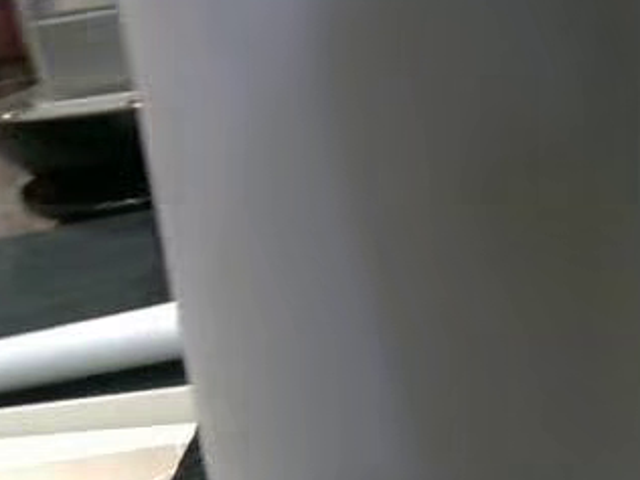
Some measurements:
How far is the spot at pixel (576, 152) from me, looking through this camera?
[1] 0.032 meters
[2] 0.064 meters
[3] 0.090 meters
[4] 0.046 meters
[4]
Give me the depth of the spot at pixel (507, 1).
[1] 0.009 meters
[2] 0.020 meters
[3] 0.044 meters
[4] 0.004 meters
[3]
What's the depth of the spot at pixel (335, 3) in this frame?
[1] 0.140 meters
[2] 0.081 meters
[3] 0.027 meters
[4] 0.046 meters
[4]
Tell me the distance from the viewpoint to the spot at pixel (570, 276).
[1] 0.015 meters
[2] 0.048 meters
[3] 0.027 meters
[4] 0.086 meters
[2]
